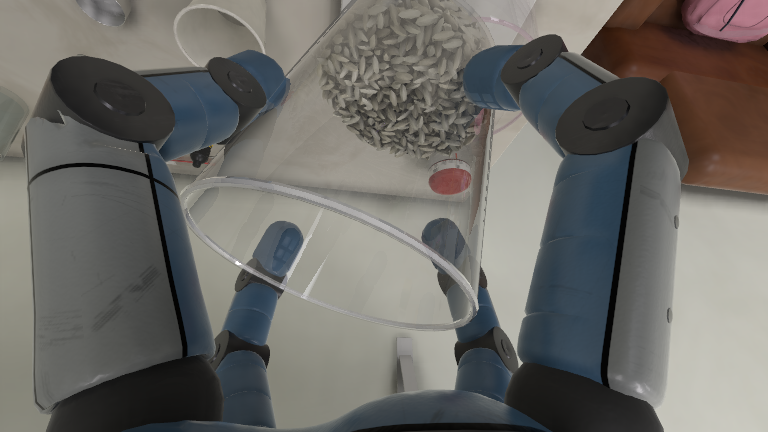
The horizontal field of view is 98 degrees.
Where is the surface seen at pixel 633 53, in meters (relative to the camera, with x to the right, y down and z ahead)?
(0.592, -0.385, 0.799)

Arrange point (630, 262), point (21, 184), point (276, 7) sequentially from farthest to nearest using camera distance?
1. point (21, 184)
2. point (276, 7)
3. point (630, 262)

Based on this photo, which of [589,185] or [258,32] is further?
[258,32]

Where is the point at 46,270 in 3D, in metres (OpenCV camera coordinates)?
(-0.043, 0.007, 0.043)

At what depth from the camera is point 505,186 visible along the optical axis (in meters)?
0.689

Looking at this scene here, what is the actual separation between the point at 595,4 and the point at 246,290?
0.388 metres

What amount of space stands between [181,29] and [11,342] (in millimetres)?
457

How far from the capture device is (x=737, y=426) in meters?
0.546

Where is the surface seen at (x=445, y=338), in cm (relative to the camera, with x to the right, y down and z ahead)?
(9.6, 19.1, 52.5)

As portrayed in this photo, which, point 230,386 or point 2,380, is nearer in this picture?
point 230,386

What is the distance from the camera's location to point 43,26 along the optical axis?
0.339m

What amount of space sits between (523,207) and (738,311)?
456 mm

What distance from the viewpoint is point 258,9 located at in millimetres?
292

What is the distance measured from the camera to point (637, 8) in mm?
803

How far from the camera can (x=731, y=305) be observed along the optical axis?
0.656 m

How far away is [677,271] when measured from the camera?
0.670 metres

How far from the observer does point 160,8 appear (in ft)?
1.060

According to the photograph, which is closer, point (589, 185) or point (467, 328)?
point (589, 185)

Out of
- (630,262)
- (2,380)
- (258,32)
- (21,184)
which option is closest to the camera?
(630,262)

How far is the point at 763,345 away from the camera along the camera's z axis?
0.627 meters

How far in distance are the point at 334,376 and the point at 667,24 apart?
1174mm

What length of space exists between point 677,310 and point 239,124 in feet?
2.691

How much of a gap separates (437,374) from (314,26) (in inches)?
18.81
